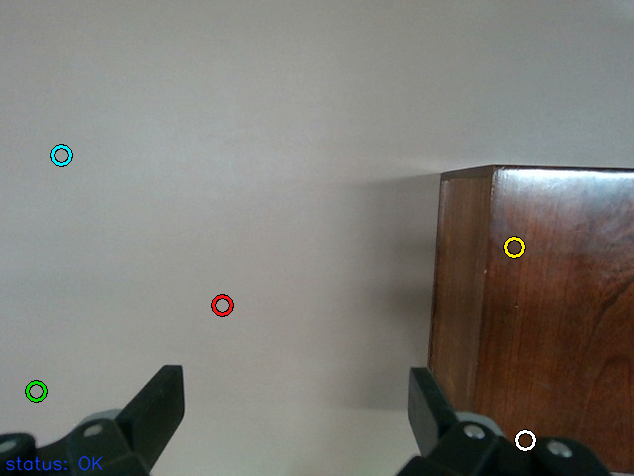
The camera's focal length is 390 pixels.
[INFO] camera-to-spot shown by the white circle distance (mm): 437
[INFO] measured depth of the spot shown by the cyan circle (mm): 636
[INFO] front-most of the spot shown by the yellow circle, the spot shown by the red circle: spot shown by the yellow circle
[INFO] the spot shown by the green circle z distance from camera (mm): 693
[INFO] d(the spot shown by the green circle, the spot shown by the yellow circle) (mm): 822
